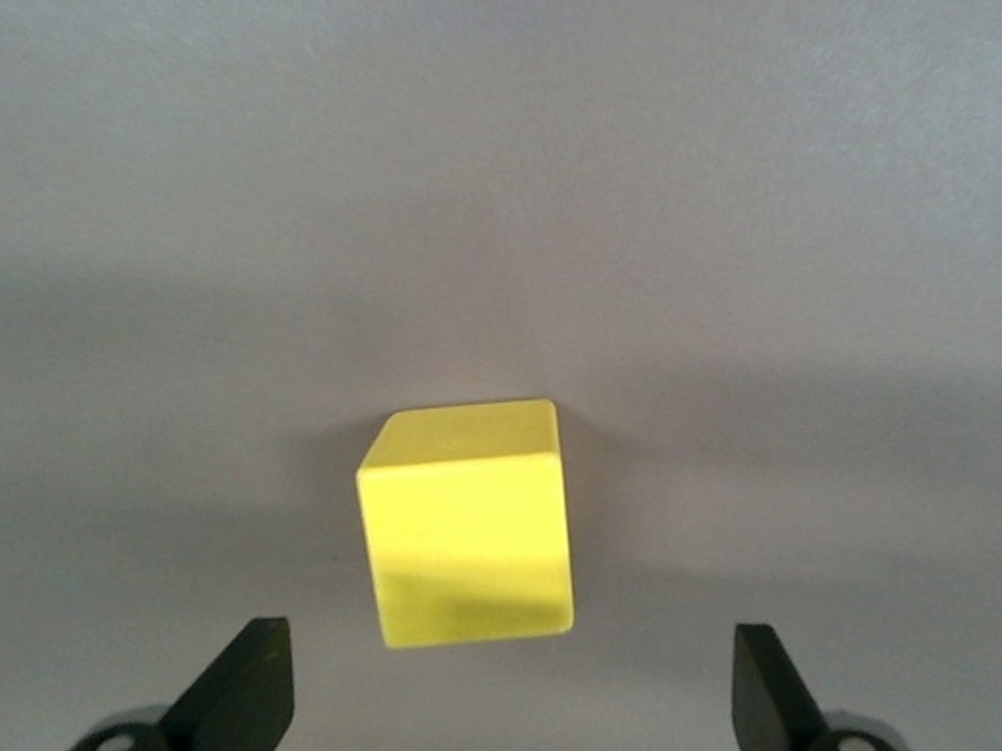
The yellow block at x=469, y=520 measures 5.0 cm across.
